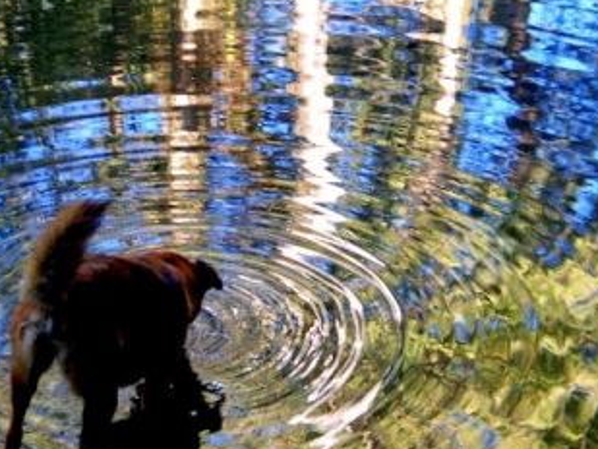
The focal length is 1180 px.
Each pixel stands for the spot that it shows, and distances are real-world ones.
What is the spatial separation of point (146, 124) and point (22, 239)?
1.89 m

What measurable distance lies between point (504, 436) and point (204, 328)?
6.10ft

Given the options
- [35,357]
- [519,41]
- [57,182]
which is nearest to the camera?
[35,357]

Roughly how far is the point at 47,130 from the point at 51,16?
2843 mm

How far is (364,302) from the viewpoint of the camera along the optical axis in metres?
6.81

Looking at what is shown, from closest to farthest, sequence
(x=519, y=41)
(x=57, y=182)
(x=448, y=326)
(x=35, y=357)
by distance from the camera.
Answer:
(x=35, y=357)
(x=448, y=326)
(x=57, y=182)
(x=519, y=41)

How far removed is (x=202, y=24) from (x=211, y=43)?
19.7 inches

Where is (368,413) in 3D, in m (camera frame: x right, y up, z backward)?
(0.35, -0.95, -5.99)

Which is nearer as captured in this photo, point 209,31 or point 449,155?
point 449,155

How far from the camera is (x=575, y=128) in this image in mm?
8757

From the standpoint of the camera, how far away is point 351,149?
8577mm

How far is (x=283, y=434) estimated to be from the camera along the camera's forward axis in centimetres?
586

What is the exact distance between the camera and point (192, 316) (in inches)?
245

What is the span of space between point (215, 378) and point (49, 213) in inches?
82.4

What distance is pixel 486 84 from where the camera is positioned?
31.5ft

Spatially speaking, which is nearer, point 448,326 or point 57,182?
point 448,326

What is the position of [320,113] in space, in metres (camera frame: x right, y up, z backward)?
(0.16, 0.86, -9.14)

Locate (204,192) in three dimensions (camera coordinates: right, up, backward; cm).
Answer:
(-65, 22, -809)

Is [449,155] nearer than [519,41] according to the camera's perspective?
Yes

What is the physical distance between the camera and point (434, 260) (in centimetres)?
719

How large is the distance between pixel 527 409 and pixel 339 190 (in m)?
2.48

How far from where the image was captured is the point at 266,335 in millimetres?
6654

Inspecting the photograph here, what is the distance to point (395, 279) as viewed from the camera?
23.0ft
